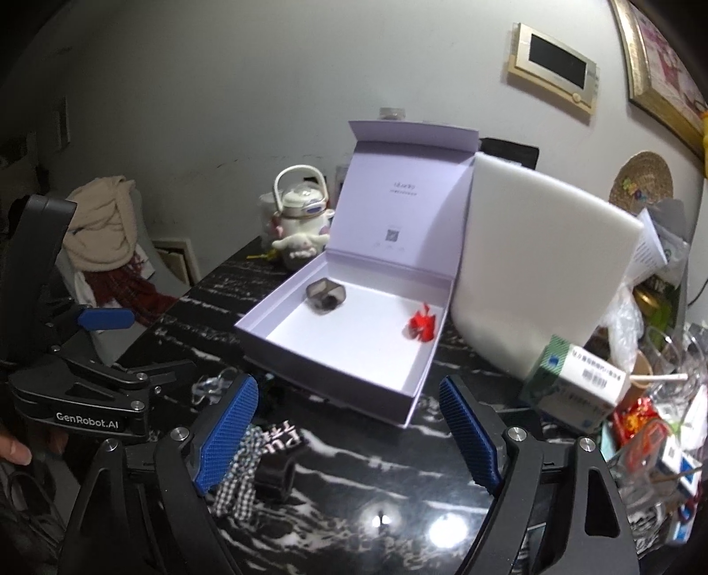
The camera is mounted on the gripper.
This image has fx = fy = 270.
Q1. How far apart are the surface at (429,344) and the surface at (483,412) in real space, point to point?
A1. Close to 279 mm.

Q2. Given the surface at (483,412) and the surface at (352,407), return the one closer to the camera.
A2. The surface at (483,412) is closer.

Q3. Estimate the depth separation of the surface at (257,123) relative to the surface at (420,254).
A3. 203 mm.

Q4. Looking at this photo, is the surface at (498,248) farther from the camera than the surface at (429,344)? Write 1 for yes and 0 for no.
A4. 0

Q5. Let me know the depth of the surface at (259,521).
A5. Depth: 176 mm.

